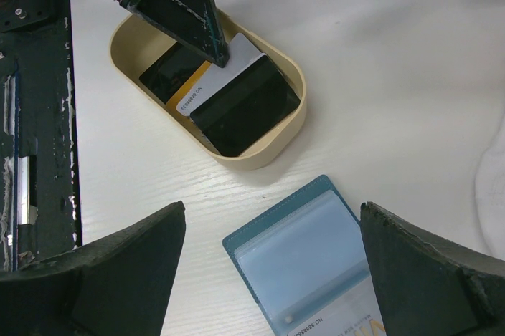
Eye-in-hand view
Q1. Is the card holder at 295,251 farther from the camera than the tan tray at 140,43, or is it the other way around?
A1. tan tray

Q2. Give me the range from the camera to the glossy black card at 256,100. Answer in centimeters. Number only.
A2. 28.3

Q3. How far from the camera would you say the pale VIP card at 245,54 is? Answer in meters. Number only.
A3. 0.274

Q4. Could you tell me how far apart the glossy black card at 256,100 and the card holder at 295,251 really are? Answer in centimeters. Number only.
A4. 13.8

